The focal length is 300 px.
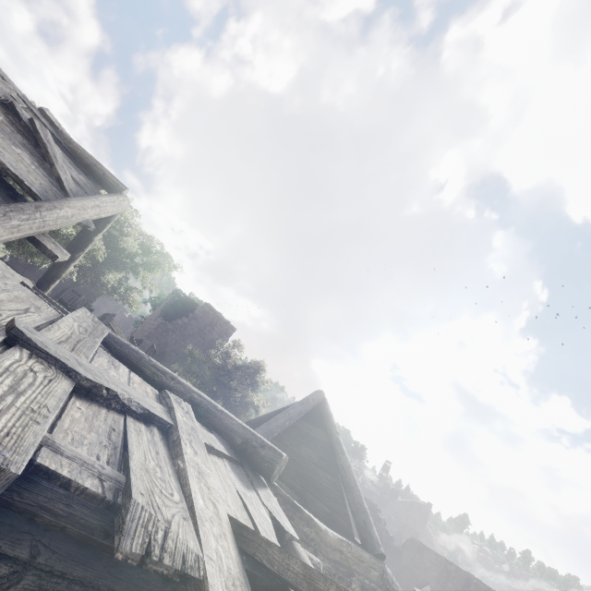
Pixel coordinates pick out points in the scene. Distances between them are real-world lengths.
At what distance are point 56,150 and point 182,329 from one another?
21934mm

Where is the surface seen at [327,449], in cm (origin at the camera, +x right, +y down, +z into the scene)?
(102, 493, 947)

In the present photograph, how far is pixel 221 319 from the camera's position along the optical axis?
94.6 ft

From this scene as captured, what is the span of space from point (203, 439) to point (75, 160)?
7432 mm

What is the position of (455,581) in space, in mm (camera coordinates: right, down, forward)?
(15978, 28502, 29469)

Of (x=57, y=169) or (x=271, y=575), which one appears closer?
(x=271, y=575)

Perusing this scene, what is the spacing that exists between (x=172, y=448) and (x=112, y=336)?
15.0 feet

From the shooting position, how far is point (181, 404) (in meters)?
3.98

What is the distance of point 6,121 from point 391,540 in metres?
47.2

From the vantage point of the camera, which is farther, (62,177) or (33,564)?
(62,177)

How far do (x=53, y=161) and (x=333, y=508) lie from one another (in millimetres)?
10306

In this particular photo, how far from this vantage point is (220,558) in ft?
5.93

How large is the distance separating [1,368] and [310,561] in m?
3.79

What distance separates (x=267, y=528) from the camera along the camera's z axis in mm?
3020

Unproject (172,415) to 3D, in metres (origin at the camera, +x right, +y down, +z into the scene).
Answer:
(-1.37, 1.33, 3.29)

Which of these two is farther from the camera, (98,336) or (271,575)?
(98,336)

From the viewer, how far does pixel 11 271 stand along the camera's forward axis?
5.05 metres

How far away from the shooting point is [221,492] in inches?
113

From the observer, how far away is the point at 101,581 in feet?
5.76

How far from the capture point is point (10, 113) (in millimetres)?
5648

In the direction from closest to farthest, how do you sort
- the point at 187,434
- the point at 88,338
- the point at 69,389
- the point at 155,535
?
the point at 155,535 < the point at 69,389 < the point at 187,434 < the point at 88,338

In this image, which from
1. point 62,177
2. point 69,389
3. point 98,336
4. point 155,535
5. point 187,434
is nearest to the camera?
point 155,535

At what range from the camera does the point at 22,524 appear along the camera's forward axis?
162 cm
